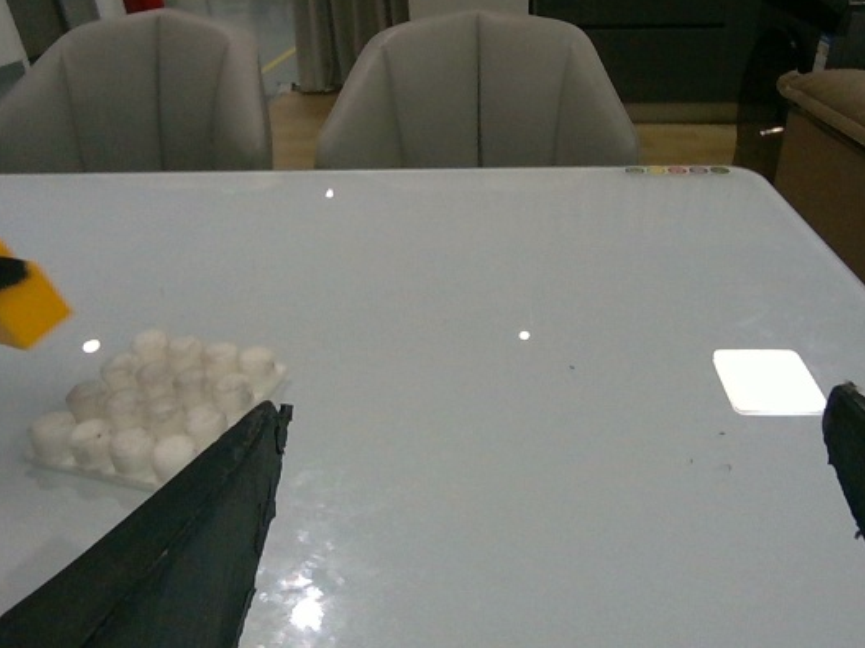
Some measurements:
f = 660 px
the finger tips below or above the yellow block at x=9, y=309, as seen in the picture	below
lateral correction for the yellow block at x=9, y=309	left
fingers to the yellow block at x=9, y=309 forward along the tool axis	19 centimetres
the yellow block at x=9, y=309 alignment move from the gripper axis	24 centimetres left and 11 centimetres down
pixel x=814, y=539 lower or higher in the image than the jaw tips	lower
